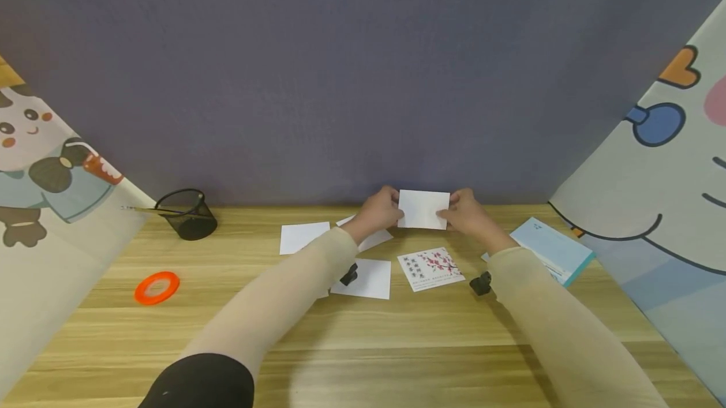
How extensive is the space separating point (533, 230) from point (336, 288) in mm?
474

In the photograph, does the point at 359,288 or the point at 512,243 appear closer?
the point at 512,243

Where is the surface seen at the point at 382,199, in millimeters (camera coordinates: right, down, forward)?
(35, -9, 501)

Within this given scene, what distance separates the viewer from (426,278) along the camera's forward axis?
0.530m

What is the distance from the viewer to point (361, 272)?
536 mm

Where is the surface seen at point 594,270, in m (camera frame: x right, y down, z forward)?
(0.471, 0.151, 0.552)

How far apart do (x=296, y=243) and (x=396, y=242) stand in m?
0.220

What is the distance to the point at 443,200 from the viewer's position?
0.582 m

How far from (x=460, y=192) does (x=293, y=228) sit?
1.242 feet

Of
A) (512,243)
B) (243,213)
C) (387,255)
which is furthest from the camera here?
(243,213)

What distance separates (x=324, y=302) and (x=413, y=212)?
10.66 inches

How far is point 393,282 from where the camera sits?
0.520m

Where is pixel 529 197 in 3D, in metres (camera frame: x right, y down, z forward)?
(0.429, -0.017, 0.698)

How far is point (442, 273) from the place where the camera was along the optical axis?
1.771 feet

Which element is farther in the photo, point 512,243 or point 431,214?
point 431,214

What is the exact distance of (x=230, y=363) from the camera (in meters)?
0.275

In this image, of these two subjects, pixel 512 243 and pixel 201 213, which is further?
pixel 201 213

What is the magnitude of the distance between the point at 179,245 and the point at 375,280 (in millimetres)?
423

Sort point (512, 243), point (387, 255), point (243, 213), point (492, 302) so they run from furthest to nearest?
point (243, 213) > point (387, 255) > point (492, 302) > point (512, 243)

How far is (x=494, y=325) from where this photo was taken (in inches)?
18.04

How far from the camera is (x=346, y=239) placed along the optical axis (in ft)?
1.360

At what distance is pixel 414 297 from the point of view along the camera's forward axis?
19.46 inches

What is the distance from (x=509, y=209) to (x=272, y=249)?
59.4 cm
